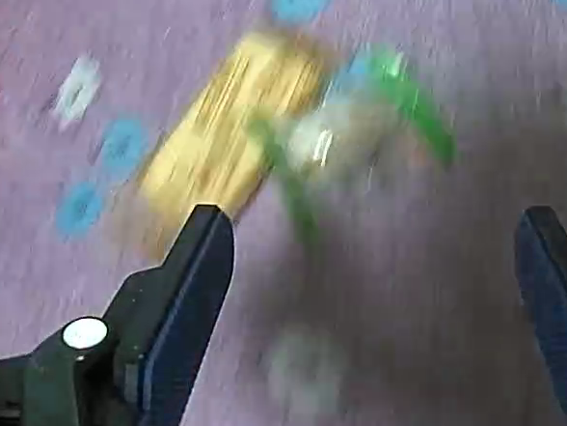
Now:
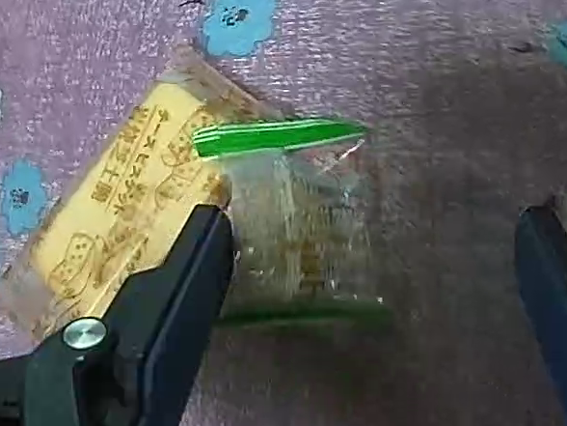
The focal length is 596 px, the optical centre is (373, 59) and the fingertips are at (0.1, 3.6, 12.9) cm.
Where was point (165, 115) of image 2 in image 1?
[247, 65]
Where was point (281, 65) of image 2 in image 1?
[338, 22]
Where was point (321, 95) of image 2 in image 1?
[371, 41]
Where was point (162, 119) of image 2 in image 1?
[245, 68]
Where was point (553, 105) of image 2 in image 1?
[550, 29]
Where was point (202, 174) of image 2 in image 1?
[281, 107]
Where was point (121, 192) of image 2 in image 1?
[214, 128]
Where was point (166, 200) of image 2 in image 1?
[251, 133]
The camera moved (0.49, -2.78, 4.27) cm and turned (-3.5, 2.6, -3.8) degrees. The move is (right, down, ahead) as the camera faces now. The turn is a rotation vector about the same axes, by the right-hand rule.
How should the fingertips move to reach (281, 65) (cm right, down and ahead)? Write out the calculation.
Match in image 1: (338, 22)
Lens distortion: small
Corrected for the turn = (338, 22) rotated by (3.5, -2.6, 3.8) degrees = (314, -18)
Parallax in y = -18 - 65 = -83 px
Pixels from centre = -18 - 59 = -77 px
Depth = (focal length * move down - pixels from centre * move ahead) / parallax = (596 * (-2.78) - (-77) * 4.27) / (-83) = (-1656.88 - (-328.79)) / (-83) = -1328.09 / (-83) = 16.0 cm
Right of the camera = (x - centre x) * depth / focal length = (281 - 373) * 16.0 / 596 = -2.5 cm
Down from the camera = (y - centre y) * depth / focal length = (65 - 59) * 16.0 / 596 = 0.2 cm
Offset = (right, down, depth) - fingertips = (-2.5, 0.2, 16.0) - (0.1, 3.6, 12.9) = (-2.6, -3.4, 3.1) cm
Would the fingertips close on that exact spot? no
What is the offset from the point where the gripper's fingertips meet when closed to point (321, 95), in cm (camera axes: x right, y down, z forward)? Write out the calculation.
Match in image 1: (371, 41)
Lens distortion: small
Corrected for the turn = (371, 41) rotated by (3.5, -2.6, 3.8) degrees = (346, 3)
Parallax in y = 3 - 95 = -92 px
Pixels from centre = 3 - 59 = -56 px
Depth = (focal length * move down - pixels from centre * move ahead) / parallax = (596 * (-2.78) - (-56) * 4.27) / (-92) = (-1656.88 - (-239.12)) / (-92) = -1417.76 / (-92) = 15.4 cm
Right of the camera = (x - centre x) * depth / focal length = (321 - 373) * 15.4 / 596 = -1.3 cm
Down from the camera = (y - centre y) * depth / focal length = (95 - 59) * 15.4 / 596 = 0.9 cm
Offset = (right, down, depth) - fingertips = (-1.3, 0.9, 15.4) - (0.1, 3.6, 12.9) = (-1.4, -2.7, 2.5) cm
Would the fingertips close on that exact spot? no
